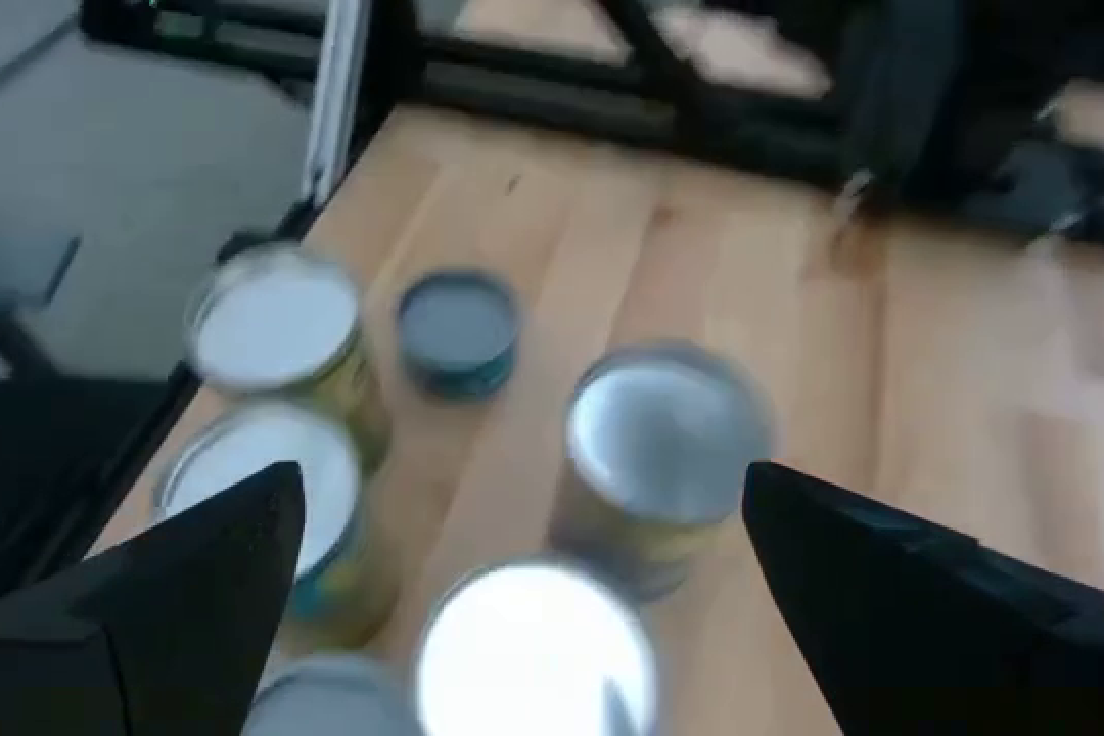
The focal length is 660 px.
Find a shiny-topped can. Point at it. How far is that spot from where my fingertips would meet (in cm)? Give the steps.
Where the fingertips would meet: at (537, 484), depth: about 10.9 cm
Shiny-topped can: at (538, 665), depth: about 18.3 cm
Forward = object depth - fingertip depth = 18.3 - 10.9 = 7.4 cm
Right of the fingertips: about 0.8 cm
Down from the fingertips: about 6.3 cm
Total distance = sqrt(forward^2 + right^2 + down^2) = sqrt(7.4^2 + 0.8^2 + 6.3^2) = 9.8 cm
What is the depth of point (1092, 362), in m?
0.338
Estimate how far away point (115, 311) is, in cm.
147.9
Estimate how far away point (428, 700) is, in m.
0.178
